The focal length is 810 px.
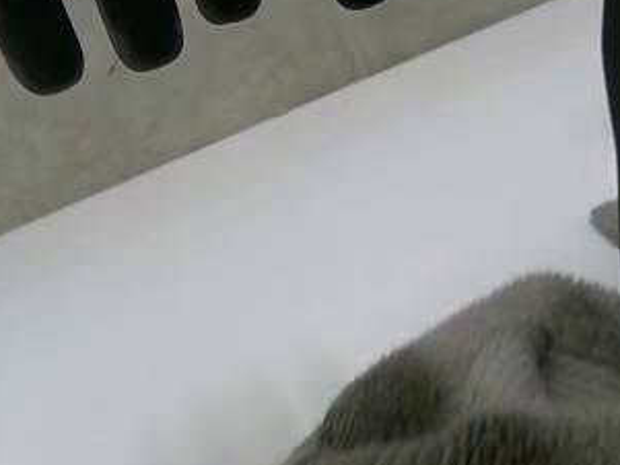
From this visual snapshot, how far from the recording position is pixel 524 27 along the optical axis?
2.480ft

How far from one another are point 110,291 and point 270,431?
0.232 m

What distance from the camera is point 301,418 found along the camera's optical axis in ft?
1.138

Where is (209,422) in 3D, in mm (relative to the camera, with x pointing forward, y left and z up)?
(366, 45, -85)

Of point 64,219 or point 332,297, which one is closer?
point 332,297

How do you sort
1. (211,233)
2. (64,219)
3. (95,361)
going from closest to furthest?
(95,361), (211,233), (64,219)

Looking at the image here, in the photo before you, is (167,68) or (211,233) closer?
(211,233)

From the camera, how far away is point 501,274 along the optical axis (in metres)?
0.392

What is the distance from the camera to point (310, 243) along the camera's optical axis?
0.502 m

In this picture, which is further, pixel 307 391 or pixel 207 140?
pixel 207 140

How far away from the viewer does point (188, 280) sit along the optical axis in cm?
51.4

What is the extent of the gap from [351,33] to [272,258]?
340 mm

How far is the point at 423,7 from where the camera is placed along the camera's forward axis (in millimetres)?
776

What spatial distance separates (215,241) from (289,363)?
185 mm

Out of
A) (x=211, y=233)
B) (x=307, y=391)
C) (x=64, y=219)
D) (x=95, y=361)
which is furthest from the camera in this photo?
(x=64, y=219)

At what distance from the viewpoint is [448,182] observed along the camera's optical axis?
512mm

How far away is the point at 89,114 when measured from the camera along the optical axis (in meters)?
0.730

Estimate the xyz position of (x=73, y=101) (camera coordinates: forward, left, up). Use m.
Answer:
(0.723, 0.208, 0.116)

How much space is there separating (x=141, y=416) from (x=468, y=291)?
168 mm

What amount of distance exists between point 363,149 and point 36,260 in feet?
0.892

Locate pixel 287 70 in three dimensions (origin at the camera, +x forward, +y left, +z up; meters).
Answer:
(0.763, 0.021, 0.152)

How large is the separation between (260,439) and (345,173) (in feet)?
0.911

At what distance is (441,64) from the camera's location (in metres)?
0.739
